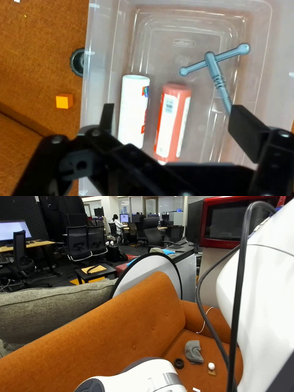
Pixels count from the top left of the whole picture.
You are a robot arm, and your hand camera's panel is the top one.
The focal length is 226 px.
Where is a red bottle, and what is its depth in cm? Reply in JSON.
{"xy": [171, 122], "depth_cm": 42.9}
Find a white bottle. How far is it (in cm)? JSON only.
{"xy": [133, 112], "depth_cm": 43.2}
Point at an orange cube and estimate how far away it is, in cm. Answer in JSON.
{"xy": [64, 100], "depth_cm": 48.1}
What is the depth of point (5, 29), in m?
0.513
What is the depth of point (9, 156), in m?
0.431
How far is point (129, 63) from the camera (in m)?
0.459
